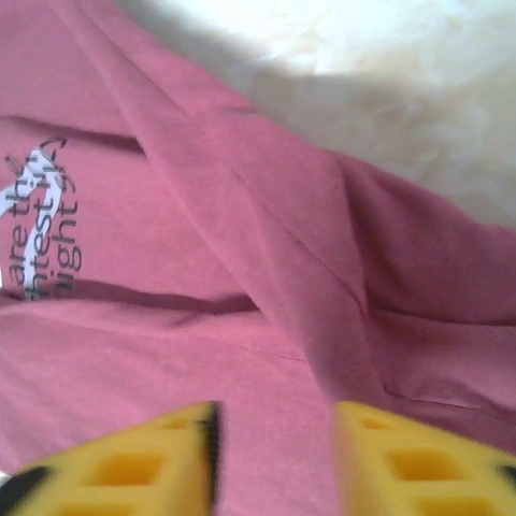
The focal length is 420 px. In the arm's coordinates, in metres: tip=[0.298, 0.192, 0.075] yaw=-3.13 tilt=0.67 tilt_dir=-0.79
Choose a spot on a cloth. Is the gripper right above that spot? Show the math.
Cloth: pixel (151, 252)
Going straight down, the gripper lands at: (363, 362)
Offset right in the image ~ -0.099 m
Offset up in the image ~ 0.042 m
Image right, in the arm's axes = (cos(yaw), sin(yaw)) = (cos(-3.13), sin(-3.13)) = (-1.000, -0.012)
Image up, in the arm's axes = (-sin(yaw), cos(yaw)) = (0.012, -1.000)
Move = offset right * image right + offset up * image up = -0.099 * (-1.000, -0.012) + 0.042 * (0.012, -1.000) = (0.100, -0.041) m
Target = tip + move = (0.298, 0.192) + (0.100, -0.041) = (0.398, 0.151) m
Distance to move = sqrt(0.100**2 + (-0.041)**2) = 0.108 m
Lined up (within 0.02 m)? 0.108 >= 0.02, so no
